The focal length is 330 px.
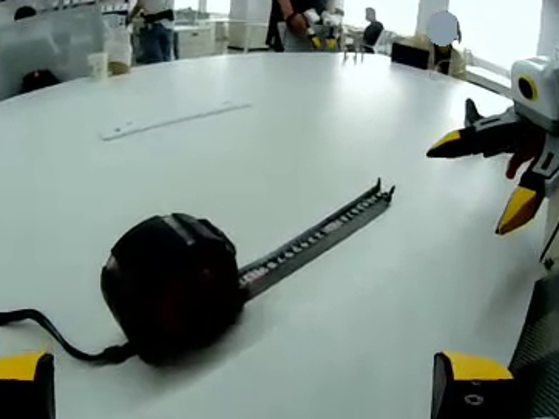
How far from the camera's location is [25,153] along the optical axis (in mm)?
414

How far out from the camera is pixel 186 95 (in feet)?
2.27

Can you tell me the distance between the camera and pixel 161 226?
6.78 inches

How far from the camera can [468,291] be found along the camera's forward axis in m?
0.27

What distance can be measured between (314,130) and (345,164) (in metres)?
0.13

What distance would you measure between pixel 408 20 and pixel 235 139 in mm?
5852

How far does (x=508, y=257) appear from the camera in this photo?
12.27 inches

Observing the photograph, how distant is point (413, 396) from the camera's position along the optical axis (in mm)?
185

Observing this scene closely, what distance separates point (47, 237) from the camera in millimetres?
269

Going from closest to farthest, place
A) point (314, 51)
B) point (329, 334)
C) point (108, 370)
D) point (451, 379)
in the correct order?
point (451, 379), point (108, 370), point (329, 334), point (314, 51)

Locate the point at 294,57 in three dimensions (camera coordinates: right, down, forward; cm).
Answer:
(7.1, -65.0, 130.1)

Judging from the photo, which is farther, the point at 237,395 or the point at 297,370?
the point at 297,370

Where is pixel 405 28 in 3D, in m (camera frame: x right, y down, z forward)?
(2.299, -3.186, 4.873)

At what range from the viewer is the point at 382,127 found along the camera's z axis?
61.7 centimetres

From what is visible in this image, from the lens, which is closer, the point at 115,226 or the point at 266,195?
the point at 115,226

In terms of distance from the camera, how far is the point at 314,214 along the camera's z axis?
348 mm

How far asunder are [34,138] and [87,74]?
0.59 metres

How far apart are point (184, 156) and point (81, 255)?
21.7cm

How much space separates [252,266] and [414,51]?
189.6 centimetres

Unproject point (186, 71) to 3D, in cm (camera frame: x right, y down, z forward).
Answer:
(-28.5, -42.8, 92.2)

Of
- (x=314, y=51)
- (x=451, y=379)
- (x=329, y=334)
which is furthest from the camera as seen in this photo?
(x=314, y=51)

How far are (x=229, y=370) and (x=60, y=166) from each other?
0.38m

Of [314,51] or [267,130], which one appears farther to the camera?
[314,51]
